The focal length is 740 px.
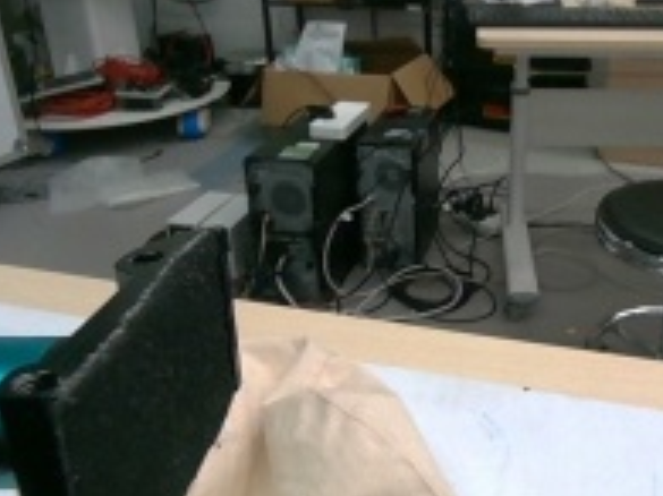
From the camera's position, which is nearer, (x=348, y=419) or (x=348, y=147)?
(x=348, y=419)

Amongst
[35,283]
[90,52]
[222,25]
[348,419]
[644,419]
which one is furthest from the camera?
[222,25]

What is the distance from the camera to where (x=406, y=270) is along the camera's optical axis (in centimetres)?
190.1

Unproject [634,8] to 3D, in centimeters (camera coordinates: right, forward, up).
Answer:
(64.2, 148.2, 51.1)

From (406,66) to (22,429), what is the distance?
270.5 centimetres

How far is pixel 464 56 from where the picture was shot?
276.8 cm

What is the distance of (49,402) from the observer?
67 mm

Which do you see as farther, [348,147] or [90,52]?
[90,52]

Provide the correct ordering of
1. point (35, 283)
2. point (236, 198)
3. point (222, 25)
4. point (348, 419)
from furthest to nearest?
1. point (222, 25)
2. point (236, 198)
3. point (35, 283)
4. point (348, 419)

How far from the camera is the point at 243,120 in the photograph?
321.0 cm

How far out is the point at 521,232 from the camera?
1.895m

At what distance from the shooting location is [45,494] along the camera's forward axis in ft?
0.227

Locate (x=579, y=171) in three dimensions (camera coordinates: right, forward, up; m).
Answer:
(0.882, 2.519, 0.272)

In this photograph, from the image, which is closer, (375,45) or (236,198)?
(236,198)

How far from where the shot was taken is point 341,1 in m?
3.128

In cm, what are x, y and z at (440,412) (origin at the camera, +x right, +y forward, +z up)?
(5.9, 39.4, -8.8)

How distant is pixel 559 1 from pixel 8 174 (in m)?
1.998

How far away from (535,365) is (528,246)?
1445 millimetres

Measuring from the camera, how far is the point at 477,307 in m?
1.761

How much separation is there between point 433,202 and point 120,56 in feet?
5.536

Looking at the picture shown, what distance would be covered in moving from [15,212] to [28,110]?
0.550 m

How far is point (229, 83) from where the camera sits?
10.687 ft

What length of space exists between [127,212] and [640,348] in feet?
5.220
